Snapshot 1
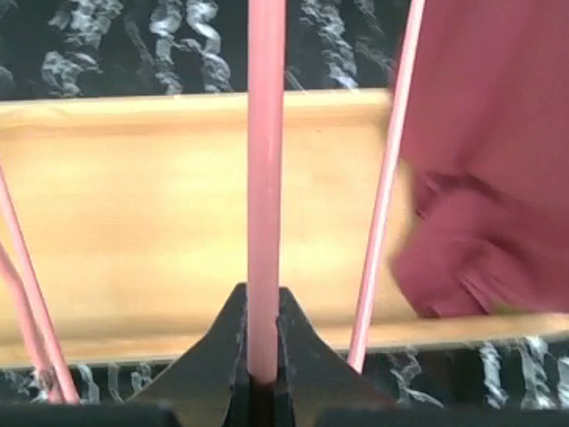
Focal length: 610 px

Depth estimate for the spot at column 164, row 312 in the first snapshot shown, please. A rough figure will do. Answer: 55 cm.
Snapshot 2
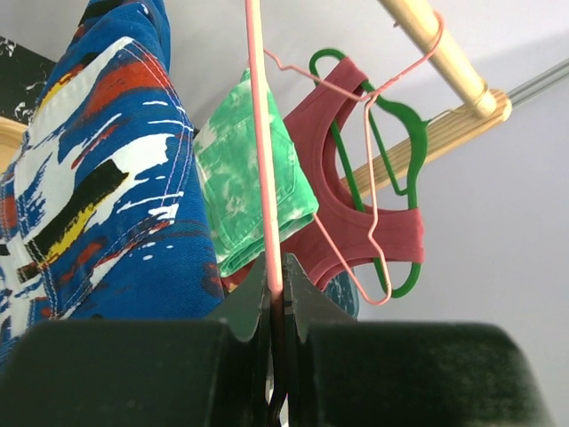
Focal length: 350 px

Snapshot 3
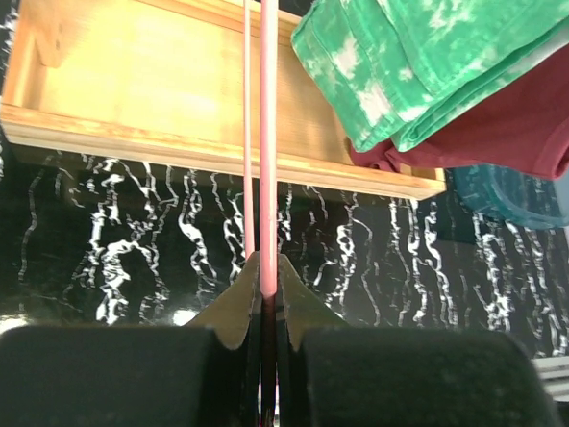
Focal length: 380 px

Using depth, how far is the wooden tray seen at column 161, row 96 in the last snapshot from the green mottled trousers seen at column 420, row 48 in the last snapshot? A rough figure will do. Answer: 30 cm.
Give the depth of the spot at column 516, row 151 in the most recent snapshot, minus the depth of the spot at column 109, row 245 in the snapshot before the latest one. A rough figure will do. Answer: 25 cm.
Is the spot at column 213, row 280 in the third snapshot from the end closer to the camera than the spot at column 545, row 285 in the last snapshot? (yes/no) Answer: Yes.
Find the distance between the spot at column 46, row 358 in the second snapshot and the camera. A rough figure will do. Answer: 3 cm.
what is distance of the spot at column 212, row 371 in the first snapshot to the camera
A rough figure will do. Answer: 9 cm.
